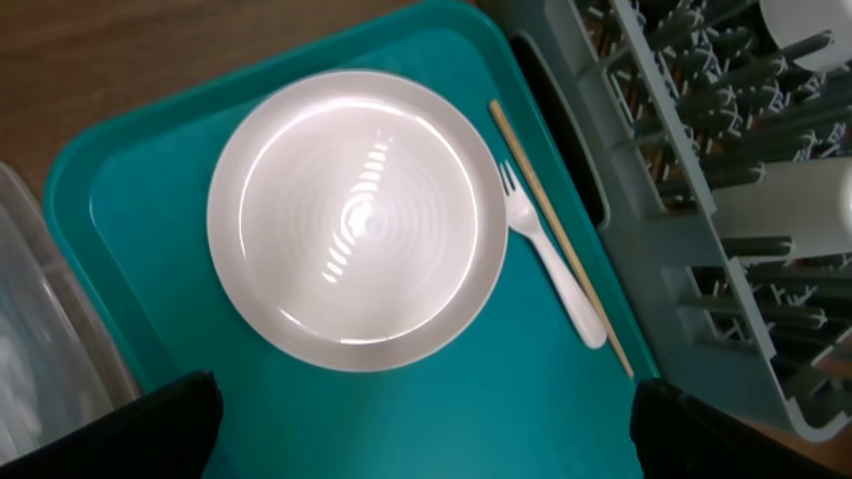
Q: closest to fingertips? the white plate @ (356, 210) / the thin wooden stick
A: It's the white plate.
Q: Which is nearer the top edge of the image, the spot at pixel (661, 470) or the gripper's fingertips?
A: The gripper's fingertips are nearer the top of the image than the spot at pixel (661, 470).
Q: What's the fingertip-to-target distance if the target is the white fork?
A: Around 0.234 m to the white fork.
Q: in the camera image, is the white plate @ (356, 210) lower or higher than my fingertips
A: In the camera image, the white plate @ (356, 210) appears higher than the fingertips.
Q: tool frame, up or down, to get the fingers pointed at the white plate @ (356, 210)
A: You'd move down.
